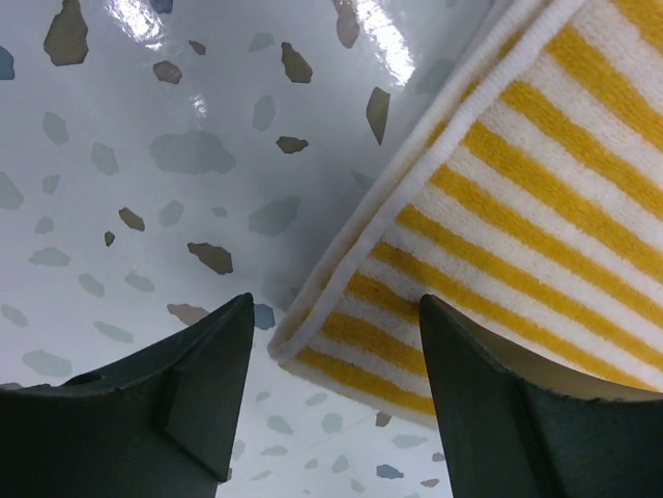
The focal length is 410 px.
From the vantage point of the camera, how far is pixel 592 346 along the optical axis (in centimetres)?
17.1

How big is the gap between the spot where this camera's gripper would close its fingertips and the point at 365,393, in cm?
4.2

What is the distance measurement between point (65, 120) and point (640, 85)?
18.0cm

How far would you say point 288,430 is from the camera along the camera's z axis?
210 millimetres

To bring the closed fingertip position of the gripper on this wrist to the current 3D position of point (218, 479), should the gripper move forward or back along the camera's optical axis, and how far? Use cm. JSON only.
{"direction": "back", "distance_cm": 4.3}

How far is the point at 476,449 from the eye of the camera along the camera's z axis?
0.09m

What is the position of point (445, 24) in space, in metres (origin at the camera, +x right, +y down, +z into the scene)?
(0.033, -0.072, 0.126)

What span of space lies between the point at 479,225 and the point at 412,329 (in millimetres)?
46

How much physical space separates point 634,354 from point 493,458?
0.458ft

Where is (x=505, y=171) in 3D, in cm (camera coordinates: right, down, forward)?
(5.3, -2.7, 13.0)

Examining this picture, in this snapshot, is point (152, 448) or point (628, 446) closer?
point (628, 446)

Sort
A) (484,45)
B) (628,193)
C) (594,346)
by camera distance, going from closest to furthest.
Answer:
(484,45) < (628,193) < (594,346)

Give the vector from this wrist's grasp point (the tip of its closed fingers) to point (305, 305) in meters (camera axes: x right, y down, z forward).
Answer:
(-0.011, 0.001, 0.001)

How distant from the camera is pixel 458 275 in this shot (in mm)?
146

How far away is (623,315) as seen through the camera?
16.6cm

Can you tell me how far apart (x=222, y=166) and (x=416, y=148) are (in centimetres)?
6.6

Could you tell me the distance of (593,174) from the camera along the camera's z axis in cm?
13.5

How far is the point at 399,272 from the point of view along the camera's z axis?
0.14m

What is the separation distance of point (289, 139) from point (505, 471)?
113 mm

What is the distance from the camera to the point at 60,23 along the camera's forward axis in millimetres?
117

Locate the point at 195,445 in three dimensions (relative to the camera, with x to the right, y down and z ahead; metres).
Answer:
(-0.032, 0.042, 0.090)

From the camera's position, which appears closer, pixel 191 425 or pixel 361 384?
pixel 191 425

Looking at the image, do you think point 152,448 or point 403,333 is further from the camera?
point 403,333

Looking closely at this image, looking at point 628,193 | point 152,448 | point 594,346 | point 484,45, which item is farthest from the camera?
point 594,346

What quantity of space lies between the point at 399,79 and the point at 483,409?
102mm

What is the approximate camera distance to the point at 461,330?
105 millimetres

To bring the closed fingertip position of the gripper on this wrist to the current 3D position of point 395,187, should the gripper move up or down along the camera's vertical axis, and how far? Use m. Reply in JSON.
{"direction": "up", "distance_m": 0.040}
